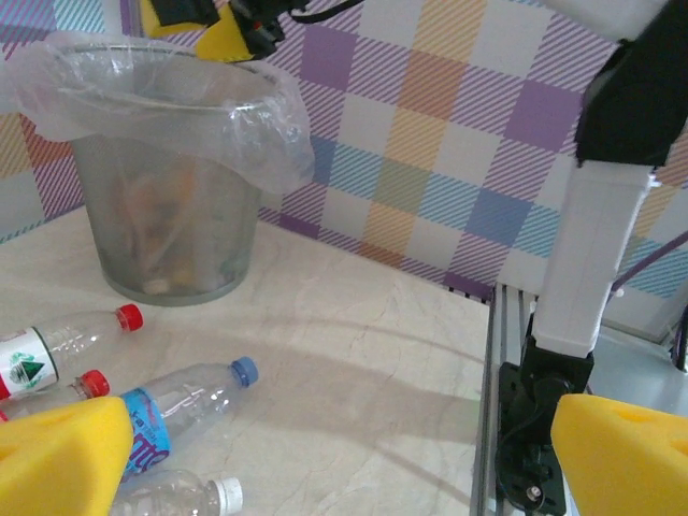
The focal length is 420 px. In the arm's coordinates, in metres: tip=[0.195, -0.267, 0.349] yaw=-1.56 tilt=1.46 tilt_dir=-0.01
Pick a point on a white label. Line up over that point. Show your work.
White label: at (27, 370)
Going straight down, the gripper lands: below the picture
Error right in the picture ≈ -0.253 m
Error up in the picture ≈ 0.223 m
Picture right, in the arm's axes = (cos(yaw), sin(yaw)) = (cos(-1.56), sin(-1.56)) = (0.011, -1.000)
Picture up, in the arm's axes = (-sin(yaw), cos(yaw)) = (1.000, 0.011)
Move = error right × picture right + error up × picture up = -0.253 × (0.011, -1.000) + 0.223 × (1.000, 0.011) = (0.220, 0.255) m
Goal = tip + move = (0.195, -0.267) + (0.220, 0.255) = (0.415, -0.012) m
Length of the move = √(0.220² + 0.255²) = 0.337 m
Already lined up (within 0.02 m)? 0.337 ≥ 0.02, so no
